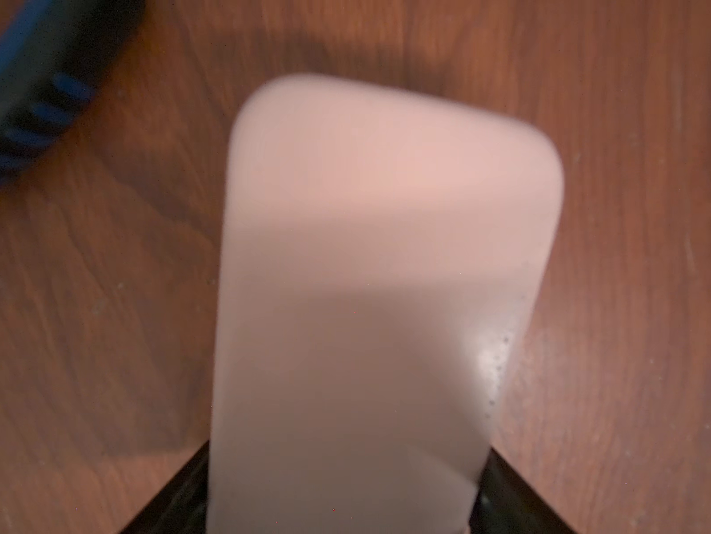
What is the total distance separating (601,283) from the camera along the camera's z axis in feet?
0.331

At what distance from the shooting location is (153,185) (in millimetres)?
81

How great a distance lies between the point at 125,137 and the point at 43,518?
130 millimetres

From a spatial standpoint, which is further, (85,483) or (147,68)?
(85,483)

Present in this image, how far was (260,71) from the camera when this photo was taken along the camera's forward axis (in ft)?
0.254

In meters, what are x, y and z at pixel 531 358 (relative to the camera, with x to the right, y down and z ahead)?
(0.061, 0.029, 0.105)

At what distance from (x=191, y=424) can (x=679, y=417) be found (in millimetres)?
179

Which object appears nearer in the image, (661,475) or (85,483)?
(85,483)

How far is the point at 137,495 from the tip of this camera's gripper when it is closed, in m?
0.081

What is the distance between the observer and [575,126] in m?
0.089

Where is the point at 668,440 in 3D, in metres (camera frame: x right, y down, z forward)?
(0.120, 0.062, 0.118)

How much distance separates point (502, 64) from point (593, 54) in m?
0.026

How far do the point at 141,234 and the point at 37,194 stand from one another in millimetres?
28

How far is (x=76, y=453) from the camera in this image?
98 mm

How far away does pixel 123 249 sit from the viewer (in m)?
0.085

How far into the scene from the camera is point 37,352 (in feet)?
0.293

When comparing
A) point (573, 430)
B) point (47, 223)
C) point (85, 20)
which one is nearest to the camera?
point (85, 20)

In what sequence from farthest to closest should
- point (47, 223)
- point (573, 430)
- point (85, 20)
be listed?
point (573, 430) > point (47, 223) > point (85, 20)

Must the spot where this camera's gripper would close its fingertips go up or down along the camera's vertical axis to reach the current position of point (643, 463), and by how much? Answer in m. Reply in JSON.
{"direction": "down", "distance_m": 0.021}

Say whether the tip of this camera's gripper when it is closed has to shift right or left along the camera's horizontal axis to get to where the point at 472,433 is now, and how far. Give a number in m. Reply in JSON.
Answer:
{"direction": "right", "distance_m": 0.030}

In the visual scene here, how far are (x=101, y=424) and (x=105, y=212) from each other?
2.64 inches

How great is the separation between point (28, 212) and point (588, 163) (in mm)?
161

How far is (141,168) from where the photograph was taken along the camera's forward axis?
0.080 meters

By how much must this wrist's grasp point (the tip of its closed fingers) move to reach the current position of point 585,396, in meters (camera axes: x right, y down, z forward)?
(0.087, -0.007, 0.016)

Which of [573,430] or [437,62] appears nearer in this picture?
[437,62]

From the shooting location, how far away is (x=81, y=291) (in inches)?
3.40

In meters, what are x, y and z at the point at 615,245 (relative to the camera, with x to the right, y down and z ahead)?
(0.083, -0.006, 0.098)
